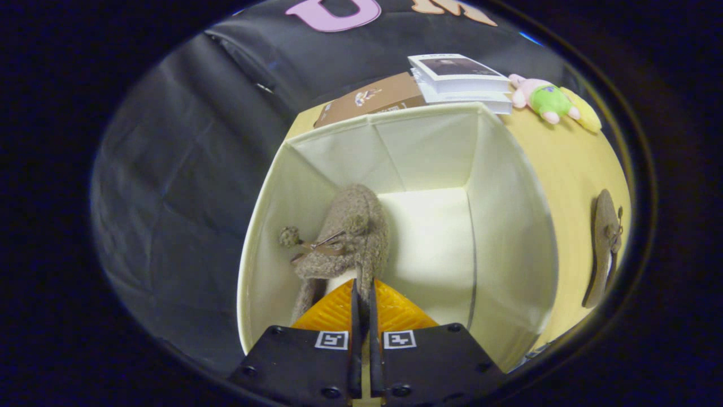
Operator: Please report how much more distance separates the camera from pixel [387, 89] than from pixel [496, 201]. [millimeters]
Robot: Something like 198 mm.
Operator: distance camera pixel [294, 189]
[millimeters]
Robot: It's roughly 191 mm from the lens.
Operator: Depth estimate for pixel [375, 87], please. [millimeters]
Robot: 355 mm, roughly.
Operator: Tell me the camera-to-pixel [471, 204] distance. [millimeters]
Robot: 200 mm.
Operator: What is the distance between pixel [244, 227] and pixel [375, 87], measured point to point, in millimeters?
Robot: Close to 633 mm.
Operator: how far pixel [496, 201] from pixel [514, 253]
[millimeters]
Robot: Roughly 53 mm.
